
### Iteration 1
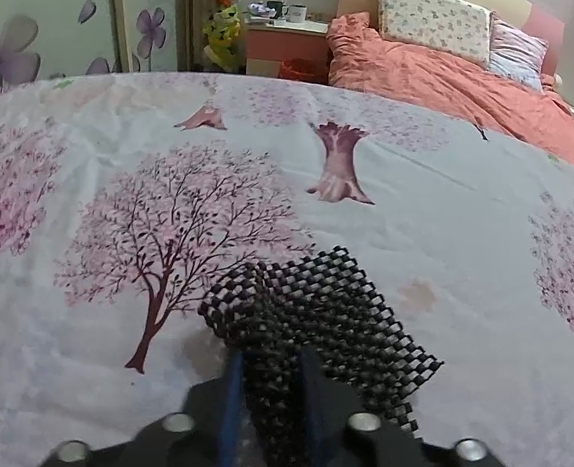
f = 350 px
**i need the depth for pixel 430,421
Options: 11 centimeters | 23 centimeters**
11 centimeters

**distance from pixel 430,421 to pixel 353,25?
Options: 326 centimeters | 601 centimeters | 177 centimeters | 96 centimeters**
177 centimeters


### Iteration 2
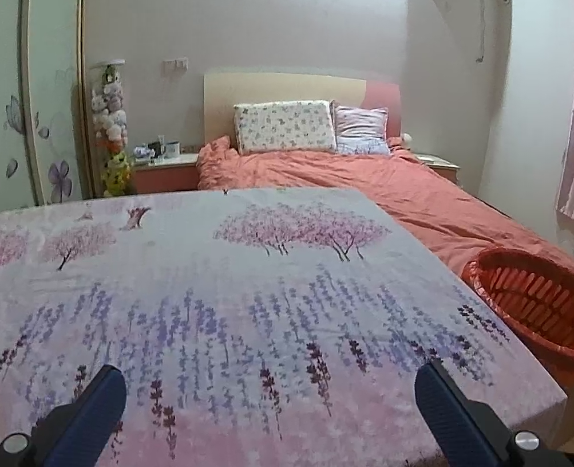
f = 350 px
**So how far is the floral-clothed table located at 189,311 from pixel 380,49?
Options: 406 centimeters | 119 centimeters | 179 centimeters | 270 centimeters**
270 centimeters

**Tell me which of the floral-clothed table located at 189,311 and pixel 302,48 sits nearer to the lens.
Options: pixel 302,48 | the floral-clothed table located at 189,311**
the floral-clothed table located at 189,311

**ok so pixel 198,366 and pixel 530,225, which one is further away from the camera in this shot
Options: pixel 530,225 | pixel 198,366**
pixel 530,225

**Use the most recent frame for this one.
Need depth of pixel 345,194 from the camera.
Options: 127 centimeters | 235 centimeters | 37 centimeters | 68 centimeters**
68 centimeters

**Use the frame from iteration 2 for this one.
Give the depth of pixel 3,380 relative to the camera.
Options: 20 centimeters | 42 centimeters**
20 centimeters

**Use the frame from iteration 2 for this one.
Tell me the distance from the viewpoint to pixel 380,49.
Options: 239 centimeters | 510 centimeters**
239 centimeters

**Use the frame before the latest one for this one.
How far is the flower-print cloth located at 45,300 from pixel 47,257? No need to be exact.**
3 centimeters

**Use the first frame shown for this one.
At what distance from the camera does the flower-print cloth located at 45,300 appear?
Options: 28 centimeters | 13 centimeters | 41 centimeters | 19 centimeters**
13 centimeters

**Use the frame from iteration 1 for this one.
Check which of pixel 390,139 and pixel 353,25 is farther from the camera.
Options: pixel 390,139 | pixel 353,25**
pixel 353,25

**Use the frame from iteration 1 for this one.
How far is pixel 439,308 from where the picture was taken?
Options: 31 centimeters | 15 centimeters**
15 centimeters

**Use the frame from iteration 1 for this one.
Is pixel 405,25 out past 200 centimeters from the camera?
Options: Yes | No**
No

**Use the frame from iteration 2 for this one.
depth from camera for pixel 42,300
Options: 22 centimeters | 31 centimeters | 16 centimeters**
31 centimeters

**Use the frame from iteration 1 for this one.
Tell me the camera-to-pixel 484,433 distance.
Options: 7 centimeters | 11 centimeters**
11 centimeters

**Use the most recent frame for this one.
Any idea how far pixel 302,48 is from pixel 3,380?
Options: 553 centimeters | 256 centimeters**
256 centimeters

